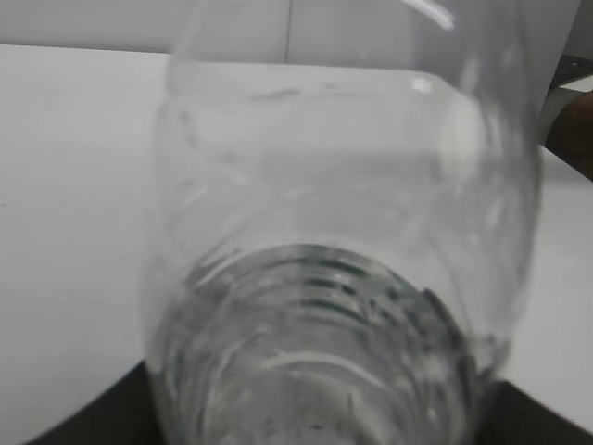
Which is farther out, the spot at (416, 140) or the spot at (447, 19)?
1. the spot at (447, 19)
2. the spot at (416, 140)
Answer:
1
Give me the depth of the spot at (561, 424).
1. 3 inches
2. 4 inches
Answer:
1
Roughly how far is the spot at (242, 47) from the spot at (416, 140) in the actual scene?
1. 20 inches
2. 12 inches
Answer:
2
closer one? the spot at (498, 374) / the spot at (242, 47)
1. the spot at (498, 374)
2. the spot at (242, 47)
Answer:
1
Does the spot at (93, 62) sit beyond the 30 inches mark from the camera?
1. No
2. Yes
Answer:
1
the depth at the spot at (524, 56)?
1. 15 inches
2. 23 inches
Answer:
2
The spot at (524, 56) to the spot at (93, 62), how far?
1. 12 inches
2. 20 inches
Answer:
2
